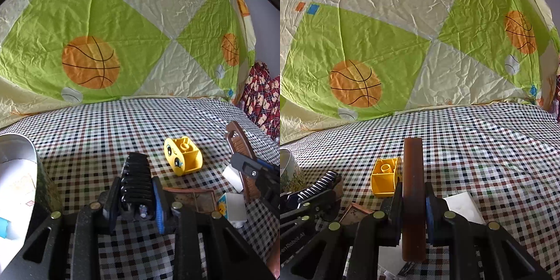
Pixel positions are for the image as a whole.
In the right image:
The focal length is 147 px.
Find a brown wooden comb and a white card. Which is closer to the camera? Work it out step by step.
Brown wooden comb: at (413, 187), depth ≈ 10.3 cm
White card: at (465, 207), depth ≈ 14.0 cm
Depths: 10.3 < 14.0
Closer: brown wooden comb
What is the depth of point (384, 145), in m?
0.312
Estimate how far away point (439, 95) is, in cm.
40.4
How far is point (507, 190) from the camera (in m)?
0.163
